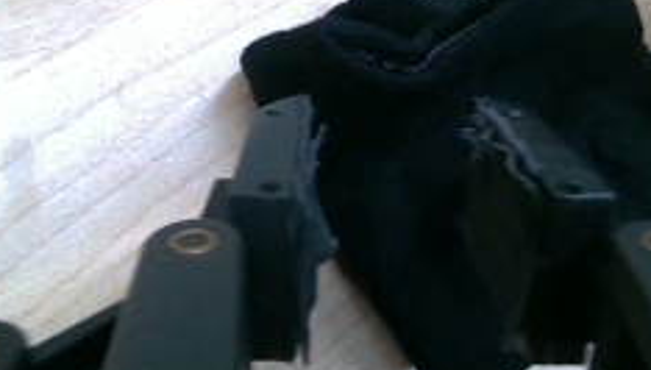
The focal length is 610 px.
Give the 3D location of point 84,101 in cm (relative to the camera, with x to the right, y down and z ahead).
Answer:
(-5.0, -1.8, 12.5)

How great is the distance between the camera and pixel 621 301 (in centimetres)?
6.5

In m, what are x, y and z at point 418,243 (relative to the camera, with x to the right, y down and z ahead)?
(0.017, 0.010, 0.110)

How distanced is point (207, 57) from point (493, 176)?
77 mm

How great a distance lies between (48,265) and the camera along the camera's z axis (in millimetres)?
119

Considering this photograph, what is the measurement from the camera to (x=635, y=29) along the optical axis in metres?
0.105

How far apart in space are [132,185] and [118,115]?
0.015m

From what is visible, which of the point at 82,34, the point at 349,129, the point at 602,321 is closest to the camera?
the point at 602,321

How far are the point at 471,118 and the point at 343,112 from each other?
0.85 inches

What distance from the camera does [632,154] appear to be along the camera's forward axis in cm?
11.3

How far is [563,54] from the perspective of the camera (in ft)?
0.339

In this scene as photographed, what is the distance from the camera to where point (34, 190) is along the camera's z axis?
0.394 ft

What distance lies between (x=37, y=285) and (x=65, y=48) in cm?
4.8

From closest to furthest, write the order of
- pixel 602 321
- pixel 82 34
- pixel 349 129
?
1. pixel 602 321
2. pixel 349 129
3. pixel 82 34

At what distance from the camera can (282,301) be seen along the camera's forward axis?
74 mm

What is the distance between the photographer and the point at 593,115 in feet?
0.367

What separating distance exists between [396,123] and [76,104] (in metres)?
0.068

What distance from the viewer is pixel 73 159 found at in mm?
123

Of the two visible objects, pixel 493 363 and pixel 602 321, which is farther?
pixel 493 363

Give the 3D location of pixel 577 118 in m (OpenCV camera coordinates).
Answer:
(0.047, -0.013, 0.112)

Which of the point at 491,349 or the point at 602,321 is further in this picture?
the point at 491,349

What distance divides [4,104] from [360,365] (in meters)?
0.093

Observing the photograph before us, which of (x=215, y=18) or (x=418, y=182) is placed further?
(x=215, y=18)
